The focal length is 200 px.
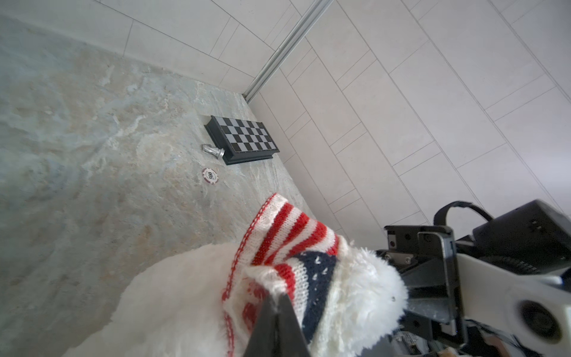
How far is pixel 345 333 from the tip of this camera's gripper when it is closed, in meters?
0.048

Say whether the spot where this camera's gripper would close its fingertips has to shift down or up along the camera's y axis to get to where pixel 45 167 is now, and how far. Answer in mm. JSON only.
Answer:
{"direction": "up", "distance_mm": 80}

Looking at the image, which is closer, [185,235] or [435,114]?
[185,235]

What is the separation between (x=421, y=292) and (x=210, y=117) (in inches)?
23.41

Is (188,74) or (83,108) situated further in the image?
(188,74)

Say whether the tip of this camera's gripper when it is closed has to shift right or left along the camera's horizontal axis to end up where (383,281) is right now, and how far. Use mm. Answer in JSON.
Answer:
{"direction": "right", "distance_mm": 67}

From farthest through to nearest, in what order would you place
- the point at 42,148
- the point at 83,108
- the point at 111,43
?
the point at 111,43, the point at 83,108, the point at 42,148

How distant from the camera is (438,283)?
0.580 ft

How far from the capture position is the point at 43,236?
0.235 metres

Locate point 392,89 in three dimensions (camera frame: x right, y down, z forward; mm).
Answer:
(367, -295, 627)

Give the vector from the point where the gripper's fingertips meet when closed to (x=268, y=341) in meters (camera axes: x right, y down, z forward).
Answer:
(-0.002, -0.005, -0.029)

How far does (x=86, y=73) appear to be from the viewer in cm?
37.7

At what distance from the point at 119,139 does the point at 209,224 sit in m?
0.217

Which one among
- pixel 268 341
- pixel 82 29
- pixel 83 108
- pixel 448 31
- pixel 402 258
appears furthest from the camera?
pixel 448 31

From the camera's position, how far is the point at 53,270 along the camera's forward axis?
0.228m

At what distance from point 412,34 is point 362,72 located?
150 millimetres

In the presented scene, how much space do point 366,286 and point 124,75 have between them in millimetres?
579

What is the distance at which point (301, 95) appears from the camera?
0.770 m

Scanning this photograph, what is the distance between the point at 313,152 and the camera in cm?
78.9

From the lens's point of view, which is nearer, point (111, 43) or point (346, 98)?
point (111, 43)

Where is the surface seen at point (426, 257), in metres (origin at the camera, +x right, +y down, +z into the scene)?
(0.139, 0.058, 0.184)

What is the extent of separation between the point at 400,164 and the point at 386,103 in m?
0.190

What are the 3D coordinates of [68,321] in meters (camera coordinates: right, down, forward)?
(-0.228, 0.134, 0.218)

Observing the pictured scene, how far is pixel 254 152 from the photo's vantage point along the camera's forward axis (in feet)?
1.991

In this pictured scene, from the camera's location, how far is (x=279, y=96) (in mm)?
814

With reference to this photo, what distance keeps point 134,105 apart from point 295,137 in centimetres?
54.6

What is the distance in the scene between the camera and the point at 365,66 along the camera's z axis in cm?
65.0
